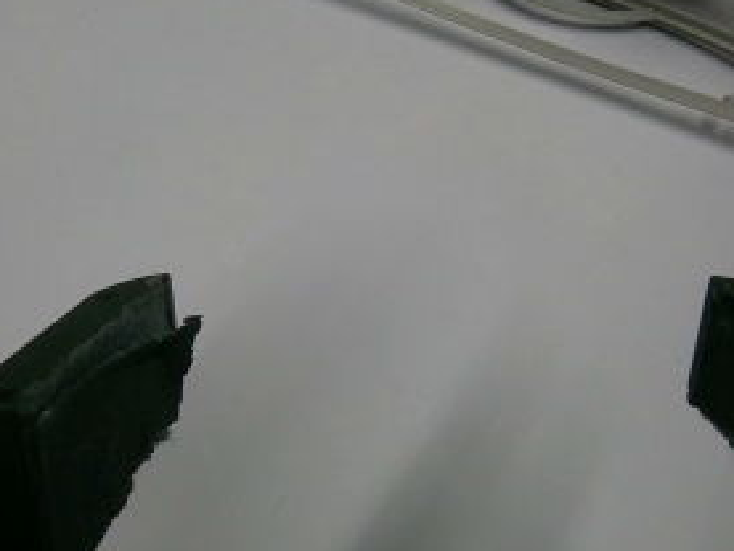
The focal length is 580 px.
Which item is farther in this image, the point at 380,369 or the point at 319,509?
the point at 380,369

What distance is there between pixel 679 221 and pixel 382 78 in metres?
0.160

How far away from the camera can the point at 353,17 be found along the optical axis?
33.7 cm

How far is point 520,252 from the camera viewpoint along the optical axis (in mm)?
228

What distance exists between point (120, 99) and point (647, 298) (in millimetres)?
252

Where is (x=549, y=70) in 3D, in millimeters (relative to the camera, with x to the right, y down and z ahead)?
(101, -114, 312)

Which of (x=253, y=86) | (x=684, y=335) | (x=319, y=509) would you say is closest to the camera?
(x=319, y=509)

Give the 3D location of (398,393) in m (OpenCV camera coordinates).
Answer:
(0.010, 0.038, 0.188)

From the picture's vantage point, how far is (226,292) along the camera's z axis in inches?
8.28

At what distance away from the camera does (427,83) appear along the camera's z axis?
299 mm

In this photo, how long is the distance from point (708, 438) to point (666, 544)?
40mm

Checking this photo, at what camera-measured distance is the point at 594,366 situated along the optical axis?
0.646ft

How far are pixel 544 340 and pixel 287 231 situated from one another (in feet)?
0.349

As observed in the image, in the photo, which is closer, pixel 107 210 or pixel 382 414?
pixel 382 414

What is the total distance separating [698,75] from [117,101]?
31.3cm

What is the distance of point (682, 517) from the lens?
167mm

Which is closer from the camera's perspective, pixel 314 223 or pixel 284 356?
pixel 284 356

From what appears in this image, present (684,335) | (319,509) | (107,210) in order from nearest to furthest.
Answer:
(319,509) < (684,335) < (107,210)

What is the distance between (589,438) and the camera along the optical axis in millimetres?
181

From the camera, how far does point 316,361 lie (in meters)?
0.194

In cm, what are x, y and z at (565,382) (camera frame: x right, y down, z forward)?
(6.7, 3.6, 19.3)

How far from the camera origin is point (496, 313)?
0.209m

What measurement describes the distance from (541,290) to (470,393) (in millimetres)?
54
